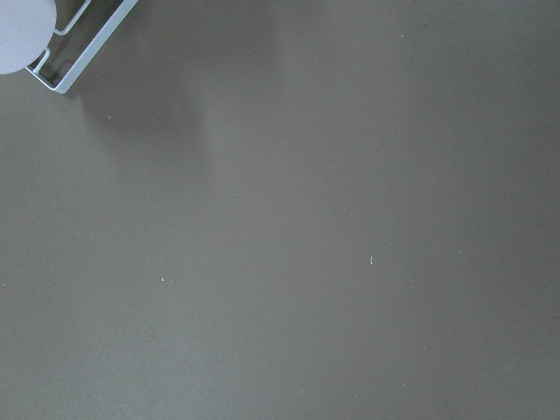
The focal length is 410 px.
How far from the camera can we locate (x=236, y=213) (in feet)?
1.18

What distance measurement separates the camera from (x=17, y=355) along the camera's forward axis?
37.8 cm

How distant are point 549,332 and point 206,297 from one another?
30.1cm

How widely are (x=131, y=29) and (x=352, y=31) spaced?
19.1 cm

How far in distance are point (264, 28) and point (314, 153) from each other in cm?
11.5

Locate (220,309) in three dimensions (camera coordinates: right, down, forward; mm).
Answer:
(-53, 87, 365)

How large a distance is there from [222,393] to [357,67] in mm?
312

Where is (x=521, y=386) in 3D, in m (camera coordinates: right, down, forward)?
(0.211, 0.152, 0.354)

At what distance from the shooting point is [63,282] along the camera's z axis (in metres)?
0.37

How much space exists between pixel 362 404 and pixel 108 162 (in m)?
0.31

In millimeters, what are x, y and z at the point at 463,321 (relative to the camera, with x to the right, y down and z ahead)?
(159, 95, 354)

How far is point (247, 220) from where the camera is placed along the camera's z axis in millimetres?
359

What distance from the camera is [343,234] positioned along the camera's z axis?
0.35 metres

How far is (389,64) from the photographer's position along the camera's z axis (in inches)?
13.59

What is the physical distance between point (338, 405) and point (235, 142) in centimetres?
25.1

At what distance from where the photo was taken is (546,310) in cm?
35.0

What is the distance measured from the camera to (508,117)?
13.48 inches

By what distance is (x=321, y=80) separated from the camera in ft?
1.15
